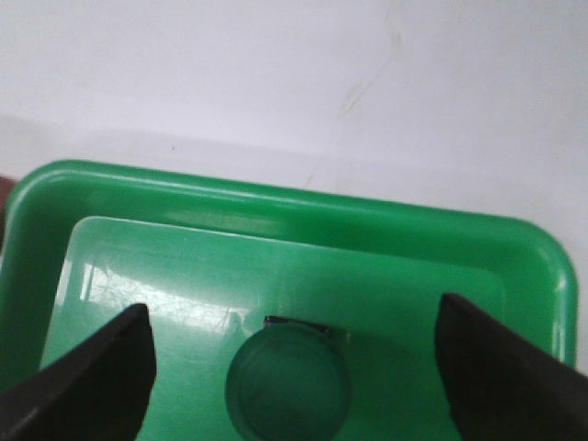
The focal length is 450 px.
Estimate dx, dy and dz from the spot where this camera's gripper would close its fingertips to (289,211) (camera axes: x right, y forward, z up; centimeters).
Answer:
(-0.4, 7.6, 3.1)

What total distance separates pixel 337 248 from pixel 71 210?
0.127 meters

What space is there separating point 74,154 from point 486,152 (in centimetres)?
20.7

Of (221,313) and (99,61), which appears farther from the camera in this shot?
(99,61)

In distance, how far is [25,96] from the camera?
23.3 centimetres

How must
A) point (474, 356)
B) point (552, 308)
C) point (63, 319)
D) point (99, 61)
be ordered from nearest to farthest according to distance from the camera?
point (474, 356)
point (552, 308)
point (63, 319)
point (99, 61)

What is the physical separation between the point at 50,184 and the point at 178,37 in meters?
0.102

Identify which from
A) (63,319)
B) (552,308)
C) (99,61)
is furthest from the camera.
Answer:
(99,61)

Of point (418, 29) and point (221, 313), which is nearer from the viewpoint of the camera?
point (221, 313)

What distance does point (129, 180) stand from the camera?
194 mm

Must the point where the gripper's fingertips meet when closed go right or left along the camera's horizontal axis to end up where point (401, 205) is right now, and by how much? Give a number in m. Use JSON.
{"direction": "right", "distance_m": 0.043}

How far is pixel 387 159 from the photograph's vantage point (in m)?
0.225

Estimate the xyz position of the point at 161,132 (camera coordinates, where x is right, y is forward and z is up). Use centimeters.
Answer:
(-6.9, 22.9, 4.0)

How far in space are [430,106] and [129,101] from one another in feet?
0.509

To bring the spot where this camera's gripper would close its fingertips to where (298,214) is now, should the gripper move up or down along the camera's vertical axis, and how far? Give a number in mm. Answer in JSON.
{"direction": "up", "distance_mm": 30}

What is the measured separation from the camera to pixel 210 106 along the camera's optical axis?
0.232m

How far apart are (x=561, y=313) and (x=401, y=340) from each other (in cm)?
6.7

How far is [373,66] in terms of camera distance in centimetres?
23.8

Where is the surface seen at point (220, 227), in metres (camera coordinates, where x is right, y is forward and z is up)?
(-0.037, 0.215, -0.008)

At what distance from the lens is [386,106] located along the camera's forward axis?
0.763 feet

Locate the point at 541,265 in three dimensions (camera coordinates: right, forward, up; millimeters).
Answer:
(104, 192, -23)

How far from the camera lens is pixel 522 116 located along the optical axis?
234 millimetres

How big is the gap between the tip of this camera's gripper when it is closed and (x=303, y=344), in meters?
0.017

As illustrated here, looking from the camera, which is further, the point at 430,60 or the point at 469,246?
the point at 430,60

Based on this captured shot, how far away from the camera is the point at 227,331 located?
211mm

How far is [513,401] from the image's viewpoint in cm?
8.0

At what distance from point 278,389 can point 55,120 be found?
0.598ft
